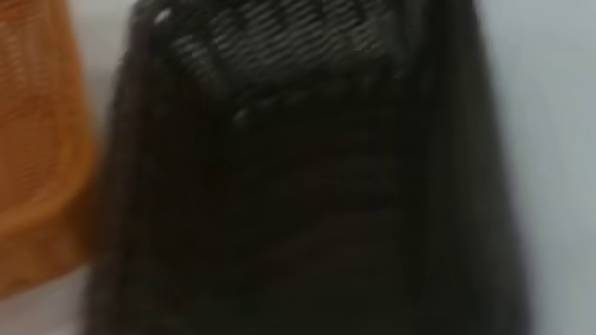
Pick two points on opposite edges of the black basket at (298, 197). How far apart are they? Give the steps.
Actual size ≈ 19.1 cm
Edge pixels: (99, 236), (504, 168)
Size in pixels = √((504 − 99)² + (236 − 168)²) = 411 px
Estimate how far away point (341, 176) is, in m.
0.57
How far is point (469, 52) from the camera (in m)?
0.51
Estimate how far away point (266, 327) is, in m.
0.52
